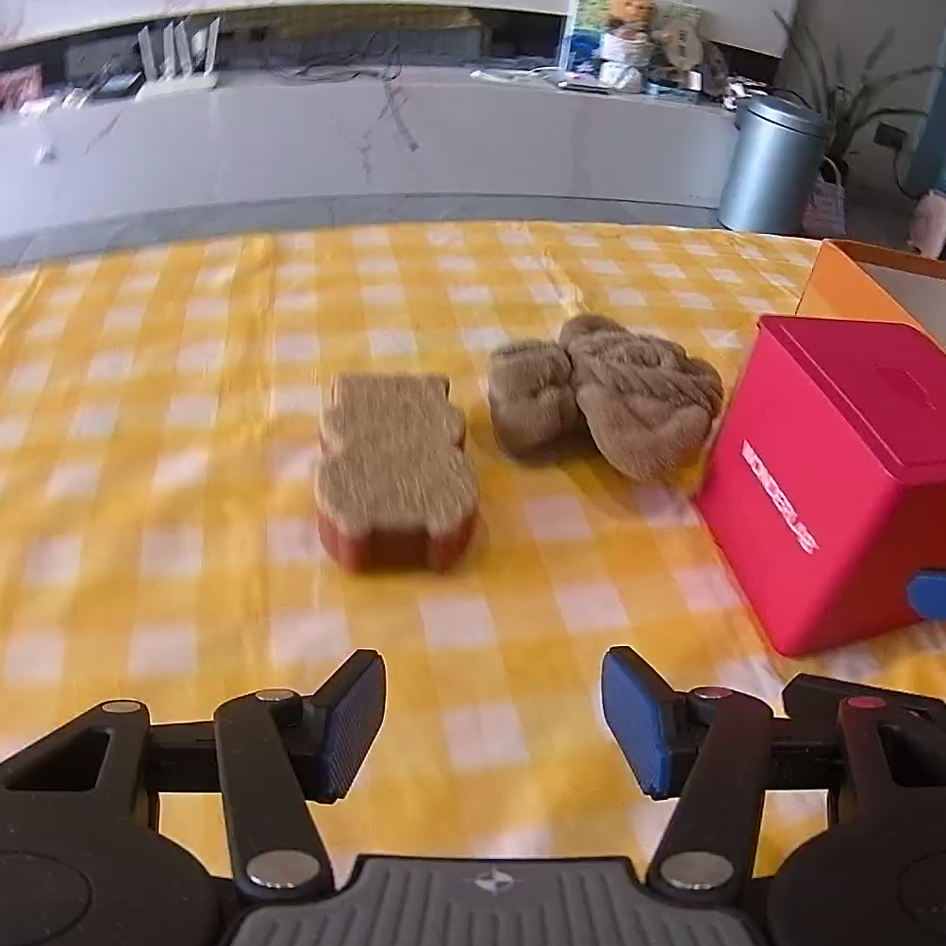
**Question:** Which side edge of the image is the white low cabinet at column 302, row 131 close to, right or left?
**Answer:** Left

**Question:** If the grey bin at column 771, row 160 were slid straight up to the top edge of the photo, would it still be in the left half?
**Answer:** No

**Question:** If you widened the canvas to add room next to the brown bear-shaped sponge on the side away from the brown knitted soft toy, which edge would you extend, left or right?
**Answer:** Left

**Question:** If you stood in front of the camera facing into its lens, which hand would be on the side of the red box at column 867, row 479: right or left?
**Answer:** Left

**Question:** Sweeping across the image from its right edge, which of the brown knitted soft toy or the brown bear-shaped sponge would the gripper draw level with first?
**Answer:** The brown knitted soft toy

